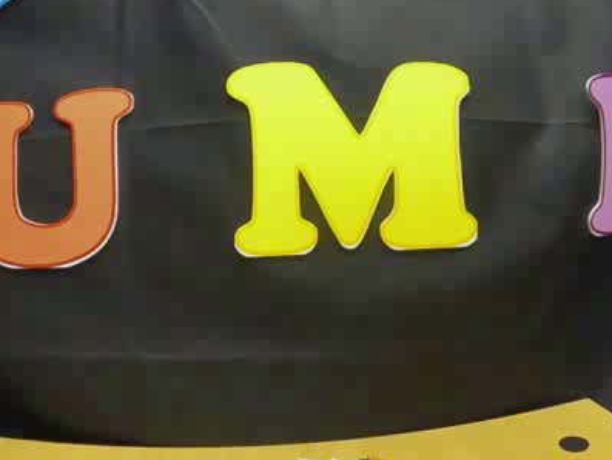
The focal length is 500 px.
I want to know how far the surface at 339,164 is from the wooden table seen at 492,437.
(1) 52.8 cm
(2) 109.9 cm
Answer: 1
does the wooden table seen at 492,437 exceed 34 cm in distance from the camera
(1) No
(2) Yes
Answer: 2
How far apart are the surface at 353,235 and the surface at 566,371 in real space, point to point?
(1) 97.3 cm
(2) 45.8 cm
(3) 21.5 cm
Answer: 2
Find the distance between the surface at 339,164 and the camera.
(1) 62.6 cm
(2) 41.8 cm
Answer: 1
